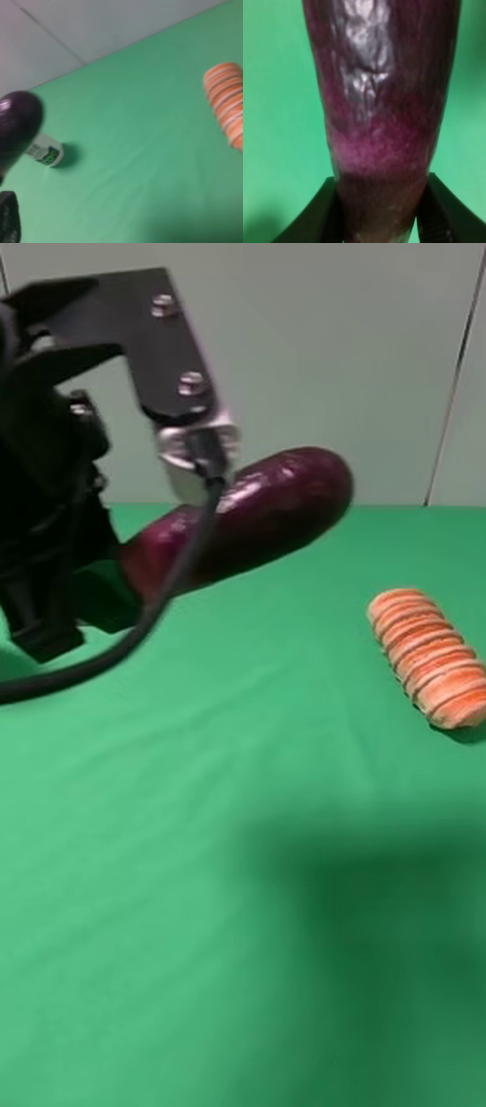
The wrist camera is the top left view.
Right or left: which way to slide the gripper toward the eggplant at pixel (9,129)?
left

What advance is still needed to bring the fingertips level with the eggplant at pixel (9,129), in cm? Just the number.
11.7

